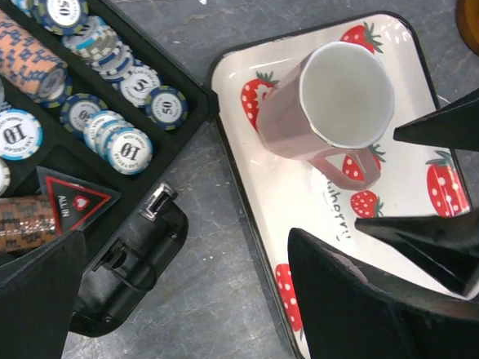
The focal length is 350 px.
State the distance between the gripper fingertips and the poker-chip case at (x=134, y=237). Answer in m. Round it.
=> 0.20 m away.
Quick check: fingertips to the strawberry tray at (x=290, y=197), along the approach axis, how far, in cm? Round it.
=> Something like 15 cm.
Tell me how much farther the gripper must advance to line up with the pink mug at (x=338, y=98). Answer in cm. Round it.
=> Something like 16 cm.
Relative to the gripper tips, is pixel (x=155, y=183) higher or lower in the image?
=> Pixel (x=155, y=183) is higher in the image.
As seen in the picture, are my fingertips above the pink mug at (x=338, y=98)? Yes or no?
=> No.
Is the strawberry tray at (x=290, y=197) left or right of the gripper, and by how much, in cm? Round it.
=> My estimate is 11 cm right.
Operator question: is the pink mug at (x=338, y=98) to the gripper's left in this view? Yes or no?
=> No
